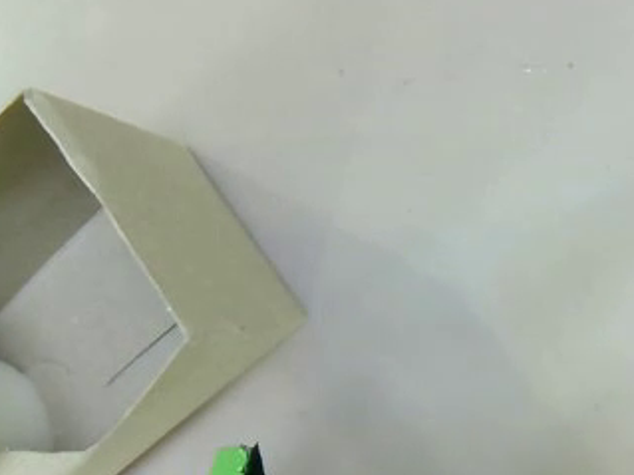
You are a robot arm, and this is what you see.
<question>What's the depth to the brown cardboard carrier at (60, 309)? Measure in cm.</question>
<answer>28.5 centimeters</answer>
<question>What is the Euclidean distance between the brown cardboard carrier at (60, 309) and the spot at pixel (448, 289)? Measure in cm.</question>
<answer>15.8 centimeters</answer>
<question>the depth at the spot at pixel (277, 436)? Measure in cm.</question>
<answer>25.2 centimeters</answer>
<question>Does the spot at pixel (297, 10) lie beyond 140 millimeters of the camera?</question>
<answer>yes</answer>
